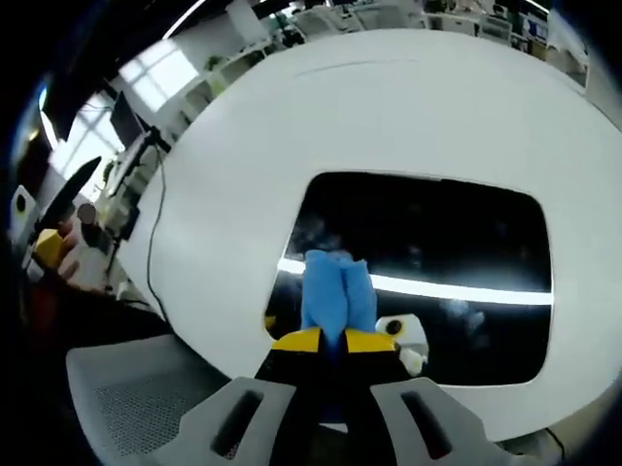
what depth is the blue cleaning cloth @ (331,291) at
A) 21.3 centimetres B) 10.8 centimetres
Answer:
B
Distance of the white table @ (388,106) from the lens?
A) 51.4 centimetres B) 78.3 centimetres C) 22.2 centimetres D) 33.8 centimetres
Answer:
C
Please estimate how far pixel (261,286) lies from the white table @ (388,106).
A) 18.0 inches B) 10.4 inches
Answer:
B
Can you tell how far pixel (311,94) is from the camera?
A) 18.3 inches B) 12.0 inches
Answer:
B
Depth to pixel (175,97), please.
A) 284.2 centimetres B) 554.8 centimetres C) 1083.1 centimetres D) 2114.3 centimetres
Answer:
A
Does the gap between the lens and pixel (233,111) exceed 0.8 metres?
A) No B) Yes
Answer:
A
